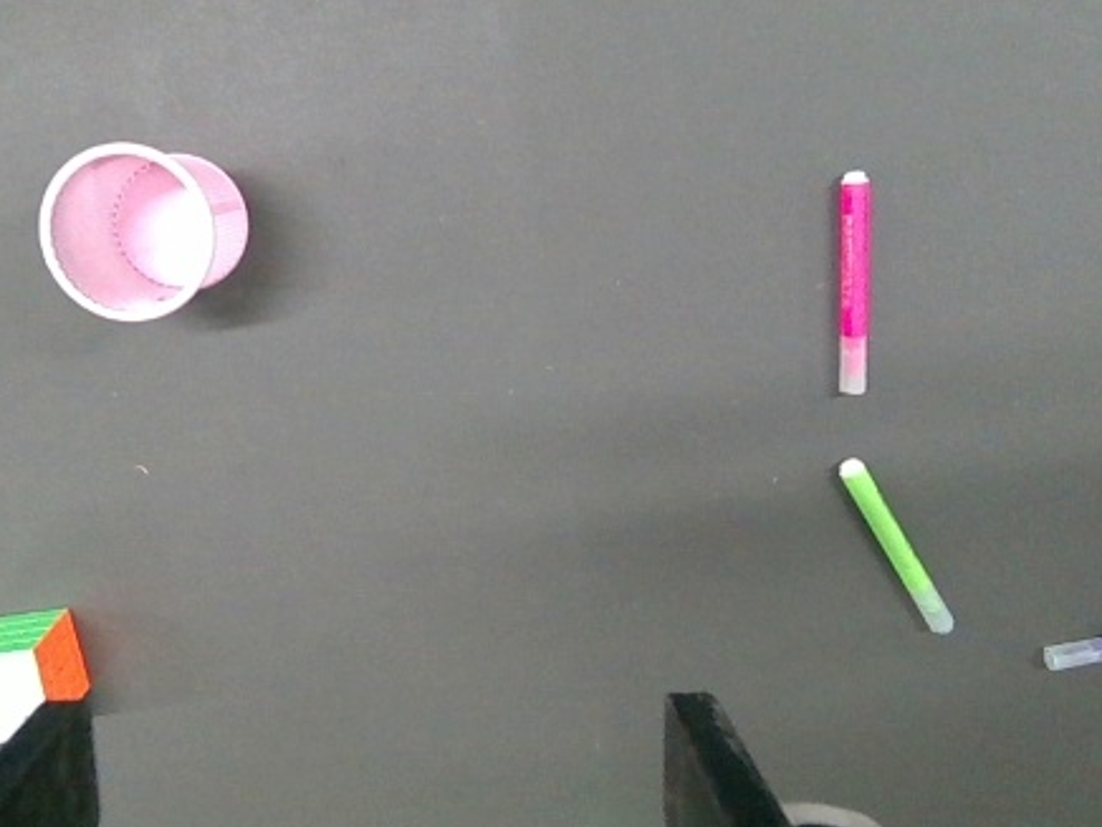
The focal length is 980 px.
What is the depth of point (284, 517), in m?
0.628
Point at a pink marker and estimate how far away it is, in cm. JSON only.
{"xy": [855, 188], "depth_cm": 56.7}
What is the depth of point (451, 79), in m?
0.565
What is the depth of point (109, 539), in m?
0.634
